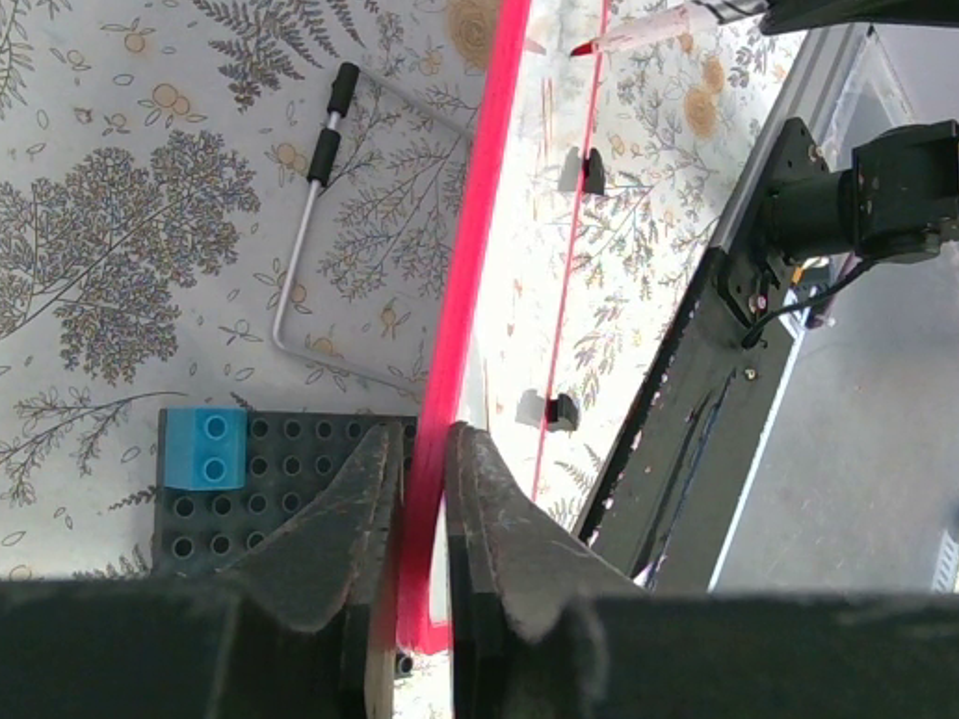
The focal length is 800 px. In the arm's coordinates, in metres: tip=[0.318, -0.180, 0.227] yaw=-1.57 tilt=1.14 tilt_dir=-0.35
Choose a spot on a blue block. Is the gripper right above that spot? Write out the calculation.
Blue block: at (201, 430)
Spot straight below the gripper: (110, 453)
Gap right in the picture ≈ 0.027 m
Gap up in the picture ≈ 0.010 m
Picture right, in the arm's axes = (cos(yaw), sin(yaw)) = (cos(-1.57), sin(-1.57)) = (0.001, -1.000)
Picture up, in the arm's axes = (-sin(yaw), cos(yaw)) = (1.000, 0.001)
Move = gap right × picture right + gap up × picture up = 0.027 × (0.001, -1.000) + 0.010 × (1.000, 0.001) = (0.010, -0.027) m
Goal = tip + move = (0.318, -0.180) + (0.010, -0.027) = (0.328, -0.207) m
Length of the move = √(0.010² + (-0.027)²) = 0.029 m
Lined up (within 0.02 m)? 0.029 ≥ 0.02, so no
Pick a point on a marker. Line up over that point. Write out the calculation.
Marker: at (738, 2)
Spot straight below the gripper: (110, 453)
Gap right in the picture ≈ 0.110 m
Gap up in the picture ≈ 0.132 m
Picture right, in the arm's axes = (cos(yaw), sin(yaw)) = (cos(-1.57), sin(-1.57)) = (0.001, -1.000)
Picture up, in the arm's axes = (-sin(yaw), cos(yaw)) = (1.000, 0.001)
Move = gap right × picture right + gap up × picture up = 0.110 × (0.001, -1.000) + 0.132 × (1.000, 0.001) = (0.132, -0.110) m
Goal = tip + move = (0.318, -0.180) + (0.132, -0.110) = (0.450, -0.290) m
Length of the move = √(0.132² + (-0.110)²) = 0.172 m
Lined up already (within 0.02 m)? 0.172 ≥ 0.02, so no
